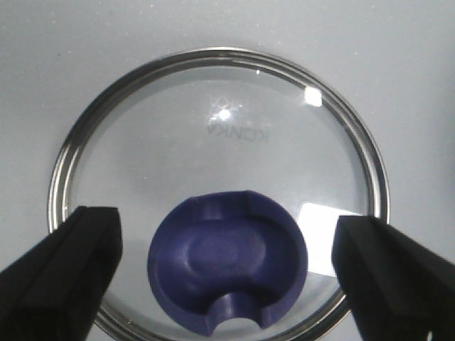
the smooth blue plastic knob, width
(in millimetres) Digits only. 60
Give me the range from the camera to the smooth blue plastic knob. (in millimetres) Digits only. 135
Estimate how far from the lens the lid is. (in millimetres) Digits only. 183
